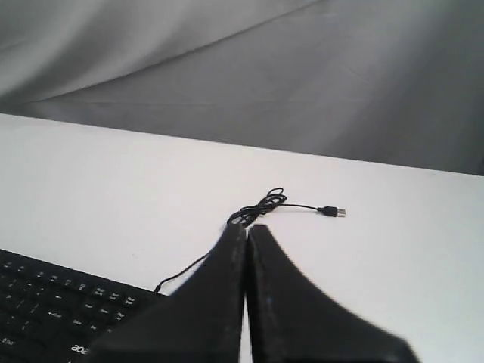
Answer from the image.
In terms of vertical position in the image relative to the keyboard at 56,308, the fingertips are further up.
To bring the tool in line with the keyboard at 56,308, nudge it left.
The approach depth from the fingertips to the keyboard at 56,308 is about 23 cm.
